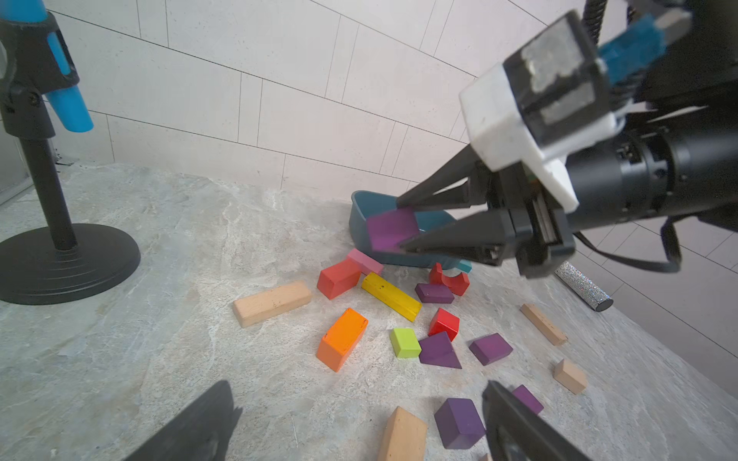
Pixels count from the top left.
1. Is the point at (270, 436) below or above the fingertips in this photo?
Below.
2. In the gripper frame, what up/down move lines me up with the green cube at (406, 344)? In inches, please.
6.7 inches down.
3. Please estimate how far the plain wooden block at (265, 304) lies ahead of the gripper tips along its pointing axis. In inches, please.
Around 7.0 inches.
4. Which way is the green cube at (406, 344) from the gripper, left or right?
Right.
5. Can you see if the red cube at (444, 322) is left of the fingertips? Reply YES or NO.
NO.
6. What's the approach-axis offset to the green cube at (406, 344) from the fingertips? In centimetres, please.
Around 17.1 centimetres.
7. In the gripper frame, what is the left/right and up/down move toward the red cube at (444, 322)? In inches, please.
4.7 inches right / 6.9 inches down.
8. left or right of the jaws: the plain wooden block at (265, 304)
Left.
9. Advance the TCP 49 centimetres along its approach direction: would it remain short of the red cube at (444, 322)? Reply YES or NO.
NO.
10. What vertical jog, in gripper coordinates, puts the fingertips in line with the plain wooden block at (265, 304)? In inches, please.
4.6 inches down.
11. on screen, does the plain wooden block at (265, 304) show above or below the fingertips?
Above.
